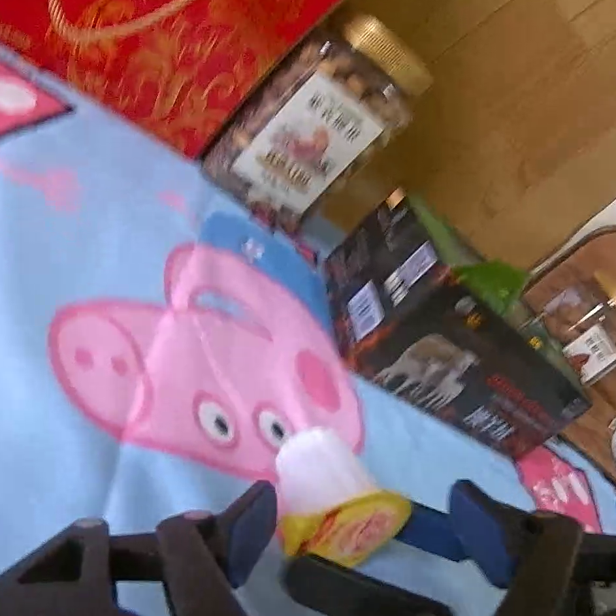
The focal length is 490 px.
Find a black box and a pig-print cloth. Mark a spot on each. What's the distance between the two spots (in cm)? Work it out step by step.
Black box: at (415, 325), depth ≈ 26.7 cm
Pig-print cloth: at (211, 378), depth ≈ 19.5 cm
Offset across the image ≈ 9.5 cm
Depth offset = 26.7 − 19.5 = 7.2 cm
Straight-line distance = √(offset across the image² + depth offset²) = √(9.5² + 7.2²) = 11.9 cm
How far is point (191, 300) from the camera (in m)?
0.213
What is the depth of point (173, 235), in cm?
23.1
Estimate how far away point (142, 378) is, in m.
0.165
